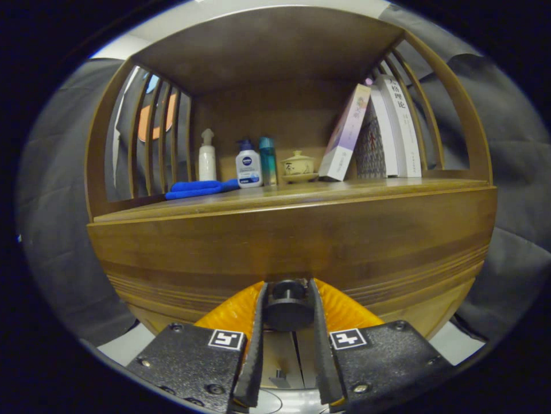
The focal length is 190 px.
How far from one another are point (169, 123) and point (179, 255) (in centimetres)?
42.4

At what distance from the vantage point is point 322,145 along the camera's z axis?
44.2 centimetres

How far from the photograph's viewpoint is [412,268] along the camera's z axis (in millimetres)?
120

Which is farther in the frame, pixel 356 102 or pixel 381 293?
pixel 356 102

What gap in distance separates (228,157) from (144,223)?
0.373 meters

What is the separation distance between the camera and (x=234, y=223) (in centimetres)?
12.8

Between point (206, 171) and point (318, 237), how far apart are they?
0.387 m

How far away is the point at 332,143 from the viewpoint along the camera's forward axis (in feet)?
1.158

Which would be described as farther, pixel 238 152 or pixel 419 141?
pixel 238 152

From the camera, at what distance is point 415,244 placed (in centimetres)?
11.6

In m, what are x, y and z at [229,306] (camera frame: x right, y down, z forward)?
(-0.029, 0.069, 0.095)

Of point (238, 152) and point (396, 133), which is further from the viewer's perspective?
point (238, 152)

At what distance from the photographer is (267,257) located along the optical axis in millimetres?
132

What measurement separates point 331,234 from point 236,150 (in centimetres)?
41.6

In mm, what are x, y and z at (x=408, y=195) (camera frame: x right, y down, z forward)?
(99, -10, 111)

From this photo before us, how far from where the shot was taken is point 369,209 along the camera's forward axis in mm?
117

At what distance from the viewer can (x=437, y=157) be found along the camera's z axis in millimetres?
209
